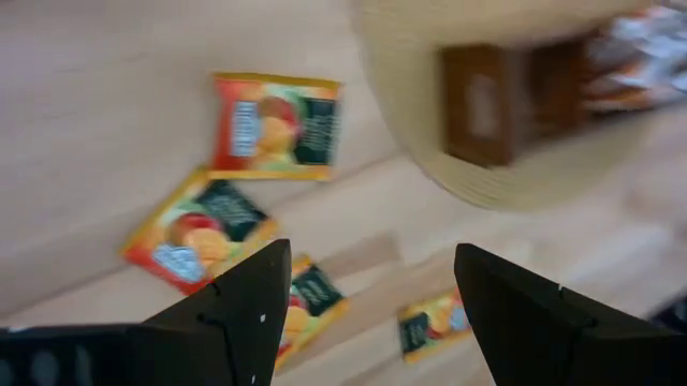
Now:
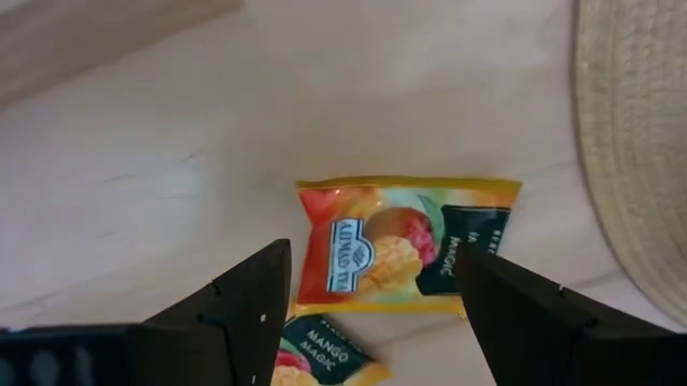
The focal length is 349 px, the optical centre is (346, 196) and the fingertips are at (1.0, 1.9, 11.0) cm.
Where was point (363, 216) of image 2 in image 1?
[254, 100]
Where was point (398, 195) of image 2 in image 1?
[275, 89]
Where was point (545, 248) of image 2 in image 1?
[359, 132]
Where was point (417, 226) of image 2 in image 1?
[286, 111]
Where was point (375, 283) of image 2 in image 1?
[263, 152]
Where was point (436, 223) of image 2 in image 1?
[297, 109]
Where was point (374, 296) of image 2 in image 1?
[263, 163]
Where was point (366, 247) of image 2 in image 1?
[256, 123]
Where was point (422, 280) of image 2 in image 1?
[293, 152]
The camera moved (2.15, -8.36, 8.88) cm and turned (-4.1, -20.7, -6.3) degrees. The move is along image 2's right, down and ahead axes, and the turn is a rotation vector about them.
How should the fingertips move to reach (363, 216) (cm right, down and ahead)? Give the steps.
Same point in image 1: (254, 100)
Lens distortion: small
Without the rotation = (254, 100) rotated by (4.1, 20.7, 6.3) degrees = (394, 72)
Parallax in y = 72 - 216 = -144 px
Pixels from centre = 72 - 196 = -124 px
Depth = (focal length × move down - pixels from centre × move ahead) / parallax = (349 × (-8.36) - (-124) × 8.88) / (-144) = (-2917.64 - (-1101.12)) / (-144) = -1816.52 / (-144) = 12.6 cm
Right of the camera = (x - centre x) × depth / focal length = (363 - 346) × 12.6 / 349 = 0.6 cm
Down from the camera = (y - centre y) × depth / focal length = (216 - 196) × 12.6 / 349 = 0.7 cm
Offset = (right, down, depth) - fingertips = (0.6, 0.7, 12.6) - (1.0, 1.9, 11.0) = (-0.4, -1.2, 1.6) cm
Between the fingers? no
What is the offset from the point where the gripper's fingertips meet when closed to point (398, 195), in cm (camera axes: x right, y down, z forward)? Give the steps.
Same point in image 1: (275, 89)
Lens distortion: small
Without the rotation = (275, 89) rotated by (4.1, 20.7, 6.3) degrees = (416, 61)
Parallax in y = 61 - 195 = -134 px
Pixels from centre = 61 - 196 = -135 px
Depth = (focal length × move down - pixels from centre × move ahead) / parallax = (349 × (-8.36) - (-135) × 8.88) / (-134) = (-2917.64 - (-1198.8)) / (-134) = -1718.84 / (-134) = 12.8 cm
Right of the camera = (x - centre x) × depth / focal length = (398 - 346) × 12.8 / 349 = 1.9 cm
Down from the camera = (y - centre y) × depth / focal length = (195 - 196) × 12.8 / 349 = 0.0 cm
Offset = (right, down, depth) - fingertips = (1.9, 0.0, 12.8) - (1.0, 1.9, 11.0) = (0.9, -1.9, 1.8) cm
Between the fingers? no
